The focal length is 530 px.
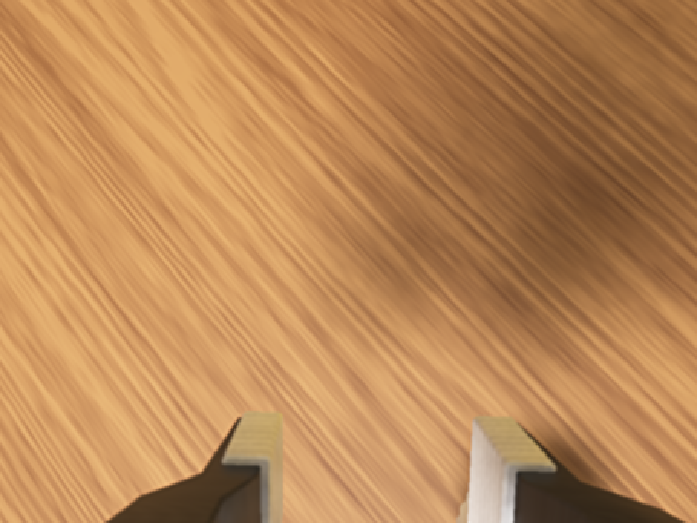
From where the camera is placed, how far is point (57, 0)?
225 millimetres

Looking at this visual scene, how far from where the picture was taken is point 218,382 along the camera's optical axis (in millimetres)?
194

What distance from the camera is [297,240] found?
193 mm

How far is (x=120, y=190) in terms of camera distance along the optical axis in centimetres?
21.0

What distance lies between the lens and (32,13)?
227 mm

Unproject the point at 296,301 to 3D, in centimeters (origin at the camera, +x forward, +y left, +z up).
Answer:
(19.1, 1.9, -1.5)

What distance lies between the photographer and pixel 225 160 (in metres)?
0.202

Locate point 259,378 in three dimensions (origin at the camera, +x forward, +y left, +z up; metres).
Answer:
(0.191, 0.033, -0.043)

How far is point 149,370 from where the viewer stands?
0.655ft

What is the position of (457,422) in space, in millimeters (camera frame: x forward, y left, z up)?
(176, -35, -53)

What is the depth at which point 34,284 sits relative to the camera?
214 mm

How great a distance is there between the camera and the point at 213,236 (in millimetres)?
200
